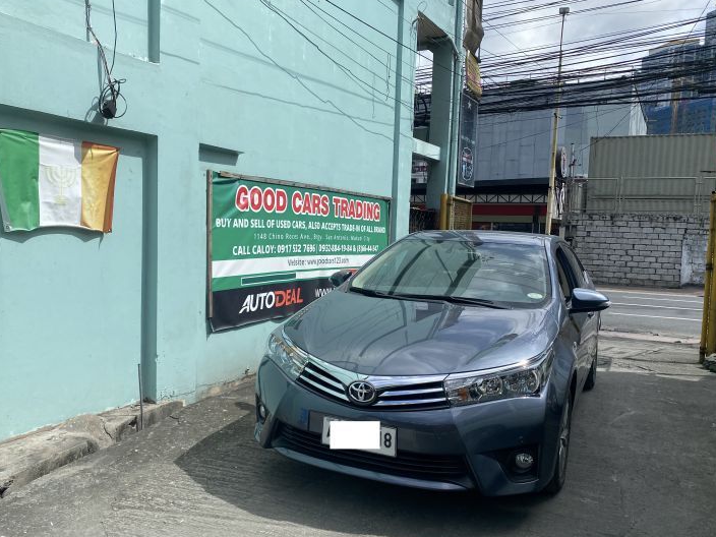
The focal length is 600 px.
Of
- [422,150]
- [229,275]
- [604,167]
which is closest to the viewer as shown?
[229,275]

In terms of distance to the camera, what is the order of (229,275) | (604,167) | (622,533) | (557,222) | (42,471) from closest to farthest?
(622,533), (42,471), (229,275), (604,167), (557,222)

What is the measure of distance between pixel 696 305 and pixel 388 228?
11.9 meters

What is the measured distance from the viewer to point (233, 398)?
17.9 ft

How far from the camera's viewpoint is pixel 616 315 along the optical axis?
44.9ft

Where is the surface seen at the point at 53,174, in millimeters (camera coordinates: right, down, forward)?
(-2091, -645, 4152)

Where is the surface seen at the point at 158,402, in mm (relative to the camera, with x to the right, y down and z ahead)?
(-1623, 1087, 4859)

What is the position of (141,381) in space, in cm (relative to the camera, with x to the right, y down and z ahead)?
(-175, 92, 485)

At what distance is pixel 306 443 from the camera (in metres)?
3.26

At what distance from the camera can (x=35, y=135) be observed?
4.00 metres

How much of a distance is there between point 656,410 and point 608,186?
1972 cm

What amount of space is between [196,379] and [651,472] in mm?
3687

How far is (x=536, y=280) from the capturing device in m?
4.27

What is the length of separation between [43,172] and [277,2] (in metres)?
3.46

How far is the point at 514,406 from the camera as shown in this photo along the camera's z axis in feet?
9.97

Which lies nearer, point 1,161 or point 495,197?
point 1,161

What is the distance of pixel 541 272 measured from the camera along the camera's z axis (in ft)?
14.3

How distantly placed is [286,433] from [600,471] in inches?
85.6

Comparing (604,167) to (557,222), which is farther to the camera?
(557,222)

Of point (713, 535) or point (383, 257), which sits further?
point (383, 257)

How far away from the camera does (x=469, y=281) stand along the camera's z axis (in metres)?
4.27

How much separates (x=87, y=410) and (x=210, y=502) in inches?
63.6

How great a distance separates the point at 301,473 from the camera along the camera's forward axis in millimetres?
3739
